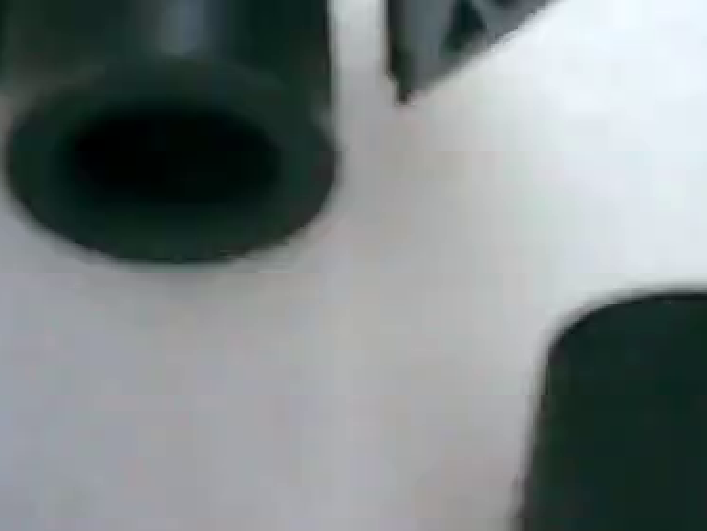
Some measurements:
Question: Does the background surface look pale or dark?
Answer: The background surface looks pale.

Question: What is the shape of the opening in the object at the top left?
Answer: The opening looks round or oval.

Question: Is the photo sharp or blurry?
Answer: Blurry

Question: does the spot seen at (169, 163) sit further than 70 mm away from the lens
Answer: Yes.

